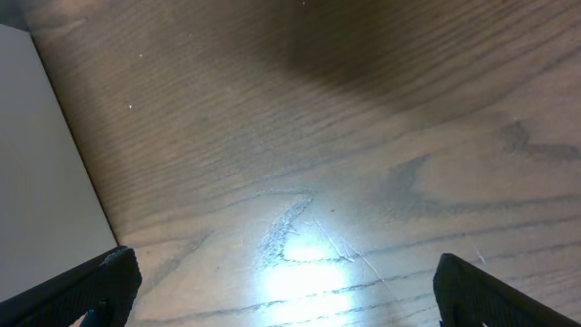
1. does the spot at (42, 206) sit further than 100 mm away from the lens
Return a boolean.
true
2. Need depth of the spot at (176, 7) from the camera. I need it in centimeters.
Around 21.1 cm.
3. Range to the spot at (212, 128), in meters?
The spot at (212, 128) sits about 0.219 m away.
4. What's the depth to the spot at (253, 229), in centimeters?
About 22.5 cm from the camera.
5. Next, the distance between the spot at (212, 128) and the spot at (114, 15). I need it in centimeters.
approx 11.0 cm
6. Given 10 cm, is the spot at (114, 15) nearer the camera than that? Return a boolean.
false
